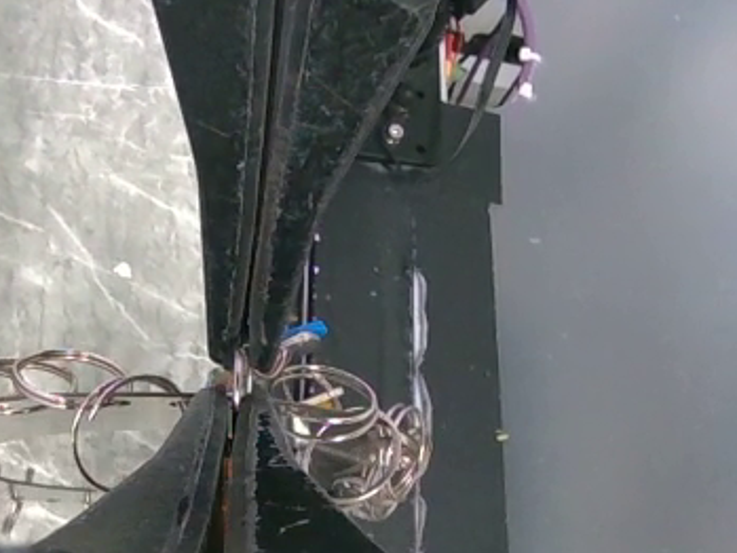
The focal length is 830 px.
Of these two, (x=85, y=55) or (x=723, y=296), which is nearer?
(x=85, y=55)

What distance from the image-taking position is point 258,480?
0.100 meters

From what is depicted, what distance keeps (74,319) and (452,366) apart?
21.8 centimetres

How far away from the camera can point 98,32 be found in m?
0.494

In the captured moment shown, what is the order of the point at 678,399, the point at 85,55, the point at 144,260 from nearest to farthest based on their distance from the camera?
the point at 144,260, the point at 85,55, the point at 678,399

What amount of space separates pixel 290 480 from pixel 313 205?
43 mm

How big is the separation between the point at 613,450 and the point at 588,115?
0.231 m

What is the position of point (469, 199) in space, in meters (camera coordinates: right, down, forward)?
(0.063, -0.048, 0.537)

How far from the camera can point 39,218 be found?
17.46 inches

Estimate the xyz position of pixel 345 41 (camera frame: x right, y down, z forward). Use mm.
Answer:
(-3, -29, 105)

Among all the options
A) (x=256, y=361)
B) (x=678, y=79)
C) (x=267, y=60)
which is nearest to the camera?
(x=267, y=60)

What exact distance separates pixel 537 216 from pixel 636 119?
12.0cm

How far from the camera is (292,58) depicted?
0.109 meters

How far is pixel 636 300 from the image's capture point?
21.88 inches

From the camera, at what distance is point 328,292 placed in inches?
19.10

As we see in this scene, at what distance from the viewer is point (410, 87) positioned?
0.542 metres

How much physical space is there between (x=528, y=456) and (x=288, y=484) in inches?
16.30

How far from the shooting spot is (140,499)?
92mm

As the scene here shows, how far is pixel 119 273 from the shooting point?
0.449m

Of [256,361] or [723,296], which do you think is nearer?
[256,361]

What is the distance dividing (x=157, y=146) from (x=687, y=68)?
39.8 cm

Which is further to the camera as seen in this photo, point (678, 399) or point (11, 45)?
point (678, 399)

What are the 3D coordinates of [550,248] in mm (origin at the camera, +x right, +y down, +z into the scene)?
(114, -18, 546)
